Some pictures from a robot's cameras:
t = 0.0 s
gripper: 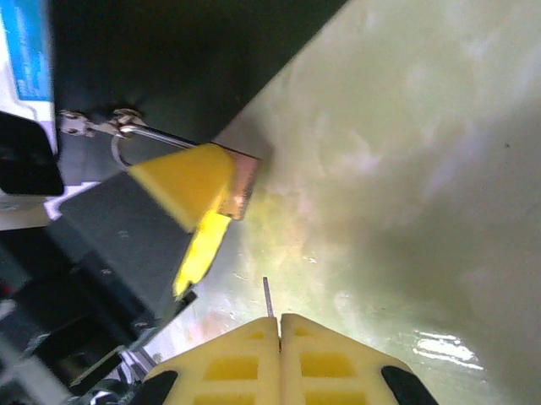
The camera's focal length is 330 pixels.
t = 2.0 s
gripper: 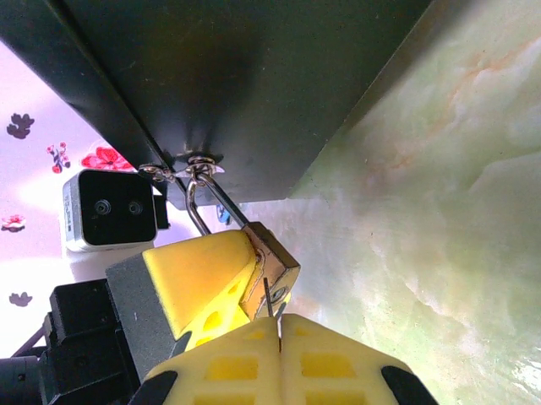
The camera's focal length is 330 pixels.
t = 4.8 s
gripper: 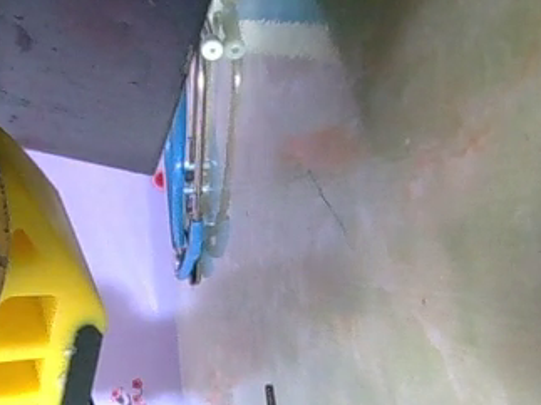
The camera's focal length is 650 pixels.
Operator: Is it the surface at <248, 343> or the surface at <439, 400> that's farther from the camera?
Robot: The surface at <248, 343>
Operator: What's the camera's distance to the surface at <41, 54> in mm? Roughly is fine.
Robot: 145 millimetres
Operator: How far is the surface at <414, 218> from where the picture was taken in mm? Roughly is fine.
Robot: 146 millimetres
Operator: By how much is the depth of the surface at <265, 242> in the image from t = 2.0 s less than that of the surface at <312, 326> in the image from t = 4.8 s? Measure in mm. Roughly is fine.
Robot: 108 millimetres
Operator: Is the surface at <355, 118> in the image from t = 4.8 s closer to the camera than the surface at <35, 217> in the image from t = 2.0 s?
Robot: Yes
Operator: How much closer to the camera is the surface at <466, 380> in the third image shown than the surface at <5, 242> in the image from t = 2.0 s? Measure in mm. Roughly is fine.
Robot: 562 millimetres
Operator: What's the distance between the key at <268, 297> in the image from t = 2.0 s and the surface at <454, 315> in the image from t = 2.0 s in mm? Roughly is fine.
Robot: 65 millimetres
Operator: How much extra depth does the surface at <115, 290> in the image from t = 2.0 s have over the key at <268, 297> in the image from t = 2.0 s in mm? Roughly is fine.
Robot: 23 millimetres
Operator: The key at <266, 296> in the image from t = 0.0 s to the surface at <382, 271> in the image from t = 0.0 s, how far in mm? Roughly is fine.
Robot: 72 millimetres
